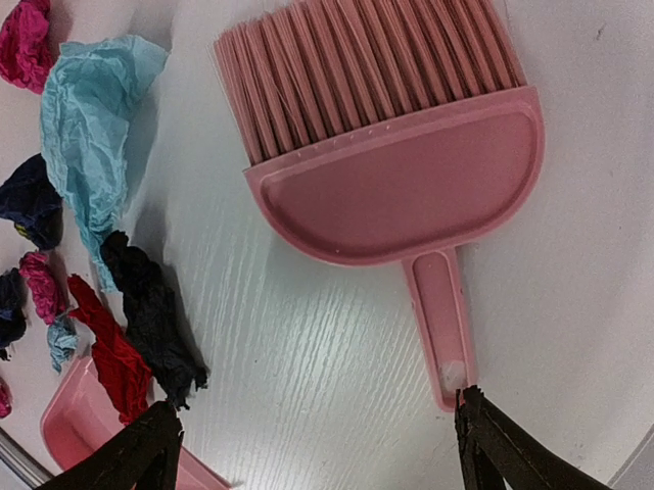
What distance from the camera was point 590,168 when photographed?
0.379 feet

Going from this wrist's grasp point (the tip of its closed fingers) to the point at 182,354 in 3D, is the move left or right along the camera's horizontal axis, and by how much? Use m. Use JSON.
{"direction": "left", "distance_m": 0.069}

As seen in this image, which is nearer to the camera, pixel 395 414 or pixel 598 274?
pixel 598 274

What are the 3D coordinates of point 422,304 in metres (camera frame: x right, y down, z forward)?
(0.043, 0.025, 0.141)

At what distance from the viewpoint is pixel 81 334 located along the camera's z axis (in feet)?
0.63

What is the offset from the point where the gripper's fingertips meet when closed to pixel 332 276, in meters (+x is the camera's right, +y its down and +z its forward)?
(0.006, -0.039, 0.054)

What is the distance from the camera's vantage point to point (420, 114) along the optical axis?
0.12 meters

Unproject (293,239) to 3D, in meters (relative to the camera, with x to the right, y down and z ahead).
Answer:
(-0.010, -0.002, 0.140)

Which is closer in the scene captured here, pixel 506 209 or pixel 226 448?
pixel 506 209

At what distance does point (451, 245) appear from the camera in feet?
0.42

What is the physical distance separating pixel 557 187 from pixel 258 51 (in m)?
0.14

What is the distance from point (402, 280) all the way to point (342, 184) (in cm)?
4.6

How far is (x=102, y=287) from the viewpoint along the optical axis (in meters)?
0.17

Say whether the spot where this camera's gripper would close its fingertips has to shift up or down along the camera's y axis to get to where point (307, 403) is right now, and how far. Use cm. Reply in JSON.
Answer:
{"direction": "down", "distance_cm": 2.7}

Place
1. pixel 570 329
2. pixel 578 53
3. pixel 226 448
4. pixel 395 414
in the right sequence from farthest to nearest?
pixel 226 448
pixel 395 414
pixel 570 329
pixel 578 53

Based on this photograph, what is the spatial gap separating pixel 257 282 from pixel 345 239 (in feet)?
0.15

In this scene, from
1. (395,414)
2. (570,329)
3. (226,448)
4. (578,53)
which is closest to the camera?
(578,53)

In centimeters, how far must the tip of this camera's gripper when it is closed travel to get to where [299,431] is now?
9.0

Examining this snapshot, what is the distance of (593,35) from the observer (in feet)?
0.33

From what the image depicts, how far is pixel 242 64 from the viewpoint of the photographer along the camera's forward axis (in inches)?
5.24

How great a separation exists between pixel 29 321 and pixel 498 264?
1.032ft

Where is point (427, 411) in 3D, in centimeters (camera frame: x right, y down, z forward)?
(5.2, 8.1, 15.3)

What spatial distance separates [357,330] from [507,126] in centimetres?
10.6

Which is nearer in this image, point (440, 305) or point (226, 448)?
point (440, 305)

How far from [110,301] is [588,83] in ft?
0.87

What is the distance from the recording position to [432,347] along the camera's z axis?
5.69 inches

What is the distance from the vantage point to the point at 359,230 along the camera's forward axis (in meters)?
0.14
